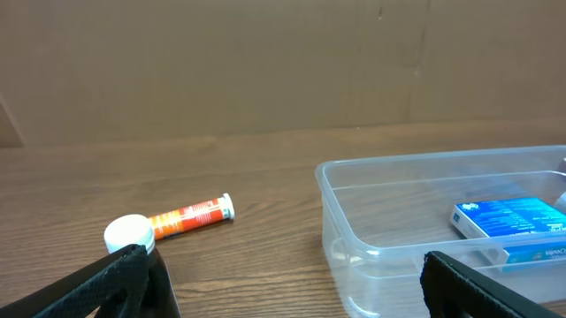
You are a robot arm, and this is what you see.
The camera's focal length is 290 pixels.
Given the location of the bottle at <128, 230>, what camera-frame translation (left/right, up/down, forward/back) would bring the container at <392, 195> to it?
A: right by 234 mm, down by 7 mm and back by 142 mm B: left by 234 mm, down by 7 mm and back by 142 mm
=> B
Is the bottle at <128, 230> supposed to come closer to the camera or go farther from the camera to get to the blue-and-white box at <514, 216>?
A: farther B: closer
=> A
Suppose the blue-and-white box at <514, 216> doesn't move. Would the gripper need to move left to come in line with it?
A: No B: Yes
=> A
